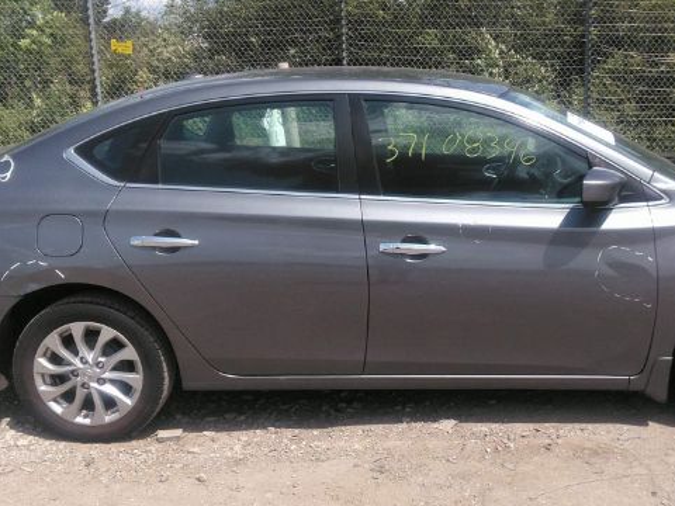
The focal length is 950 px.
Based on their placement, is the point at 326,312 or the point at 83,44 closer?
the point at 326,312

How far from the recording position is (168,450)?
174 inches

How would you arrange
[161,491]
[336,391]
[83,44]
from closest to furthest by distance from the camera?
1. [161,491]
2. [336,391]
3. [83,44]

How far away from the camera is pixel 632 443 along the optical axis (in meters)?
4.22

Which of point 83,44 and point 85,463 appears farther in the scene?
point 83,44

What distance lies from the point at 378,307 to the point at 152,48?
8.69 m

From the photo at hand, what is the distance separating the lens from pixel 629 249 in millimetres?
4125

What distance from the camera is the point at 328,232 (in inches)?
167

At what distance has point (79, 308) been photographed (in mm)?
4385

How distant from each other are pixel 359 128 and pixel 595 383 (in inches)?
62.8

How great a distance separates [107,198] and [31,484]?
4.24 ft

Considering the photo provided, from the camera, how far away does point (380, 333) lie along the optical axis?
4.26m

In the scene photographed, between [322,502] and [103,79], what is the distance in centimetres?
923

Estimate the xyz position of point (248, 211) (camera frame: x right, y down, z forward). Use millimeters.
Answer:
(-401, -187, 4299)

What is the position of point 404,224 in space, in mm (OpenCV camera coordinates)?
(300, -129, 4213)

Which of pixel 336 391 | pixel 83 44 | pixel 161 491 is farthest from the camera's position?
pixel 83 44

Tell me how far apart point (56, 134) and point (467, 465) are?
8.08 ft

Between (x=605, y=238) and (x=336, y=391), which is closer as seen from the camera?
(x=605, y=238)

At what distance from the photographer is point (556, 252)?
13.6 feet

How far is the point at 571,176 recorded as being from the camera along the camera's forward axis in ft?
14.0

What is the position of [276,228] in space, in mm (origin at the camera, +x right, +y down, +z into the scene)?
(-272, -110, 4264)

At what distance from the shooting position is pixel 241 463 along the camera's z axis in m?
4.25

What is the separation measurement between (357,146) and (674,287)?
1554mm
